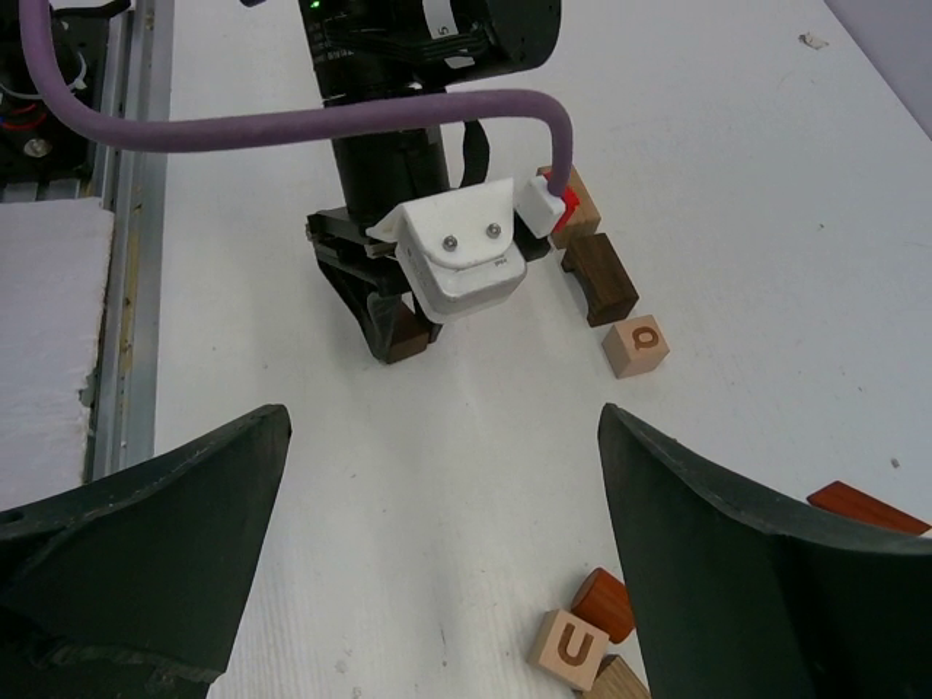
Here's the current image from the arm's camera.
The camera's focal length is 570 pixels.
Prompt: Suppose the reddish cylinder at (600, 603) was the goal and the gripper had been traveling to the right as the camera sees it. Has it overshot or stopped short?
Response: Stopped short.

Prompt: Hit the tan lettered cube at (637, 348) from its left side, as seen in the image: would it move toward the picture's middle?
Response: No.

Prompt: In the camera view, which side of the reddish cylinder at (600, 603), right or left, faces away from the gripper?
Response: Right.

